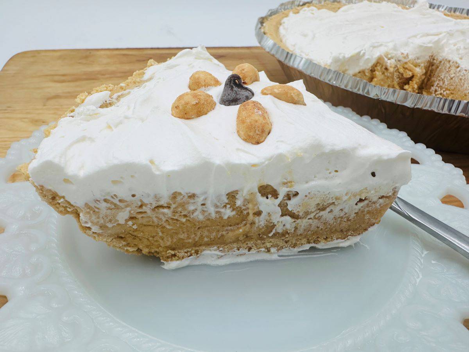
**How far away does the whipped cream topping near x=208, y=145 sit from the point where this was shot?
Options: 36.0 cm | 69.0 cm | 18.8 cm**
18.8 cm

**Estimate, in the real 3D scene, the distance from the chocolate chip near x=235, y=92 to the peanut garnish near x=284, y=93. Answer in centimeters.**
1.6 cm

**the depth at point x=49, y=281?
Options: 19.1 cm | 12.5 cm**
19.1 cm

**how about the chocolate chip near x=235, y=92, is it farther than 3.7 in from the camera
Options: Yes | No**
Yes

